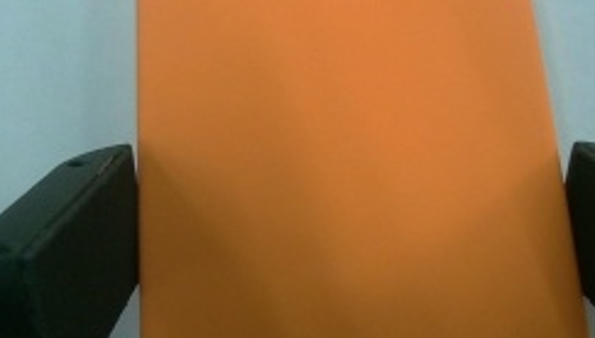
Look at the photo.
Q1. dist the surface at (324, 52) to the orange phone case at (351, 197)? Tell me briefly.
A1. The distance is about 0.9 inches.

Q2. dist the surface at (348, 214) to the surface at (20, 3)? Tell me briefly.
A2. The distance is about 3.4 inches.

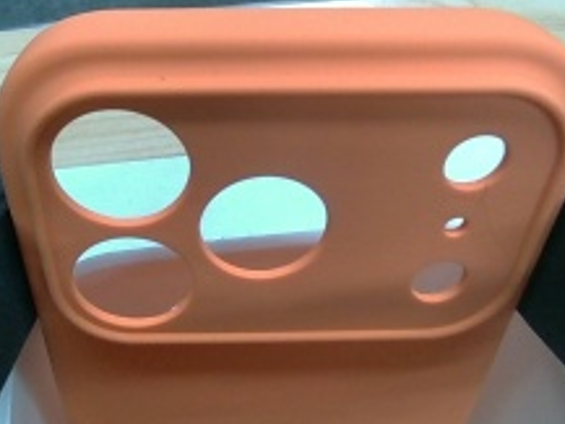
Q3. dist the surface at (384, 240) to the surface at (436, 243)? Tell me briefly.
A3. The distance is about 0.3 inches.

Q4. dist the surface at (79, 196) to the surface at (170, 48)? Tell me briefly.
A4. The distance is about 6.5 inches.

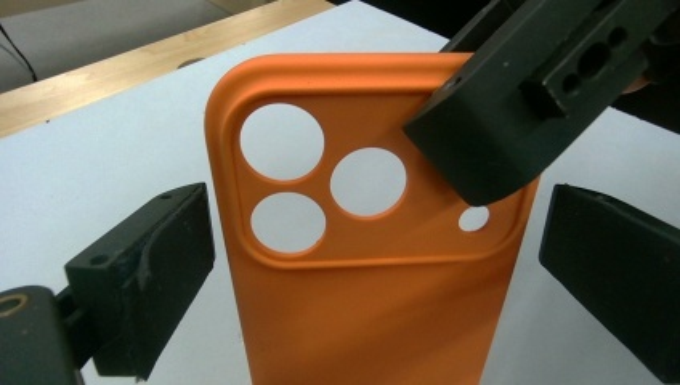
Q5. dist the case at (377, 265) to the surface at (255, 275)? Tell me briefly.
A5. The distance is about 0.9 inches.

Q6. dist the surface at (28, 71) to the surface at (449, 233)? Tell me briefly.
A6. The distance is about 78.9 inches.

